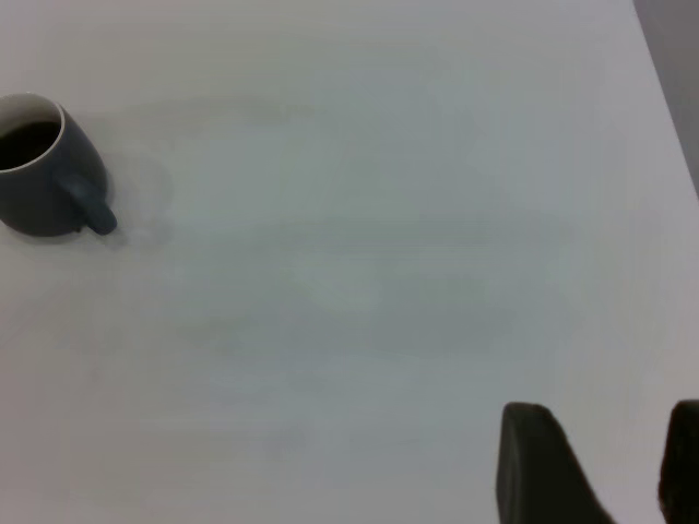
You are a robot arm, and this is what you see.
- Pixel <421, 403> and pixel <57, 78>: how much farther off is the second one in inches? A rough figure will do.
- 6in
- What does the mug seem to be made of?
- It seems to be made of glazed ceramic.
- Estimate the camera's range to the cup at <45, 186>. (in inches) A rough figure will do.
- 20in
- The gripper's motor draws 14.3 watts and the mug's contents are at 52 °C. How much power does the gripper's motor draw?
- 14.3 watts
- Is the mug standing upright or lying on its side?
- The mug is standing upright.
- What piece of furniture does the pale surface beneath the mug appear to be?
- Table
